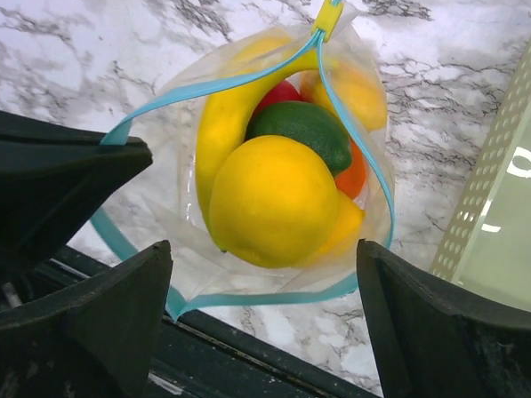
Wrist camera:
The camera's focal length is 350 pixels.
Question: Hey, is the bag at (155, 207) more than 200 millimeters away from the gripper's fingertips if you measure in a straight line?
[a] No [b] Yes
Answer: b

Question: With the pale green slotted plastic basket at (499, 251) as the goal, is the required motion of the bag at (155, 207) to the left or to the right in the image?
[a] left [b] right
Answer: b

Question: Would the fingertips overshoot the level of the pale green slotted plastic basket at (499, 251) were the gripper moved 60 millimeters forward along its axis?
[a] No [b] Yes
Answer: a

